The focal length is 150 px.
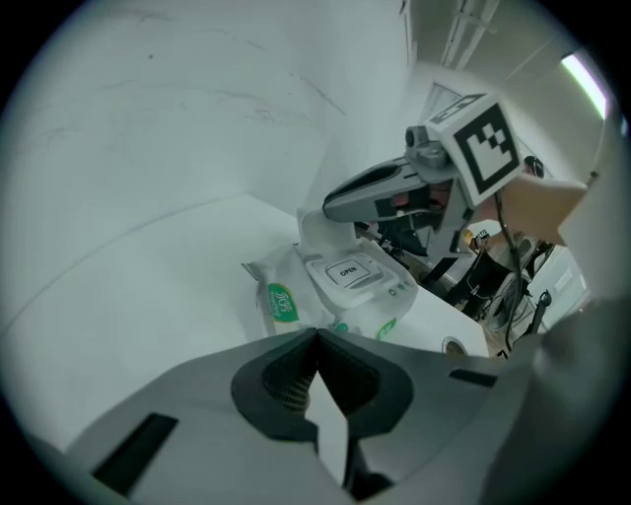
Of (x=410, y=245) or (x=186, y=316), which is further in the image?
(x=410, y=245)

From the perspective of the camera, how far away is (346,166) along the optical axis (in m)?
0.854

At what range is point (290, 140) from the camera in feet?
1.193

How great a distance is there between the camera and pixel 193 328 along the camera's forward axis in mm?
108

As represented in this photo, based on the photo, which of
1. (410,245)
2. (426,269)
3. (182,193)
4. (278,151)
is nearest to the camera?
(182,193)

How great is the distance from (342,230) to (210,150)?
27.9 centimetres

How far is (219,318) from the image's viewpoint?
124 mm

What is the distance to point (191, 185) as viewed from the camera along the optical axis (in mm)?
215

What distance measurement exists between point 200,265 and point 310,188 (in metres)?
0.568

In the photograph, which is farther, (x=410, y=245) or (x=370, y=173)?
(x=410, y=245)

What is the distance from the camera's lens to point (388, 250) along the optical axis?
1.451 m

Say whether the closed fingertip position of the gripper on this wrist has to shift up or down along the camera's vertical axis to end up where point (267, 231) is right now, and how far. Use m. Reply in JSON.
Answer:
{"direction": "up", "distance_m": 0.090}

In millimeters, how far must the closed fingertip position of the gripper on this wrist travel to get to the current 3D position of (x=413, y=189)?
130

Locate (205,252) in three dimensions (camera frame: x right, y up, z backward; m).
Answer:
(-0.148, -0.001, -0.174)

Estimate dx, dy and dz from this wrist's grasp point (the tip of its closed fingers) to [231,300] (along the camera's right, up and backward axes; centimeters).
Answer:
(-9.7, 0.3, -3.2)

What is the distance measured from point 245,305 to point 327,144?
0.654 metres

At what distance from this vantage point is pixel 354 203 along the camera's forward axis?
0.139 m

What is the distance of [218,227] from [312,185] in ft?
1.640

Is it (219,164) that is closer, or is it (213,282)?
(213,282)

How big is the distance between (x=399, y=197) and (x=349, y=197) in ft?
0.157

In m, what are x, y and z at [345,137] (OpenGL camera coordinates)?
(0.151, 0.577, -0.630)

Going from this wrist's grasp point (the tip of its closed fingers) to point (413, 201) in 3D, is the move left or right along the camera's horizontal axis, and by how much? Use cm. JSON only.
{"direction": "right", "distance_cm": 7.9}

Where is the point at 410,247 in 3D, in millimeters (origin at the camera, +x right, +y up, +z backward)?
(829, 48, -1167)

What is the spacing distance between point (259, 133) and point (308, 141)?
212 millimetres

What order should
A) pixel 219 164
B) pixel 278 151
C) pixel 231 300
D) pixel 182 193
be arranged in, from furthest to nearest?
1. pixel 278 151
2. pixel 219 164
3. pixel 182 193
4. pixel 231 300

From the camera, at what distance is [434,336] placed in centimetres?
16.7

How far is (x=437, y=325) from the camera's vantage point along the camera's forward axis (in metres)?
0.182
